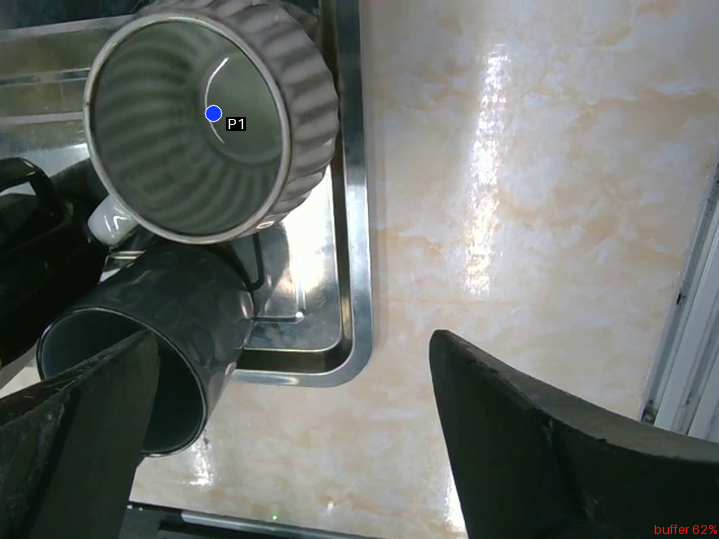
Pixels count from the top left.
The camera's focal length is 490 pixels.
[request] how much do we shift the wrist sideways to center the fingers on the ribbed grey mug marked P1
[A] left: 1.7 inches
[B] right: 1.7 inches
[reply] [A]
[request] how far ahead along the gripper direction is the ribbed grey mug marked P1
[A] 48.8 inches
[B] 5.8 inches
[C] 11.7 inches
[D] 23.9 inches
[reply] [B]
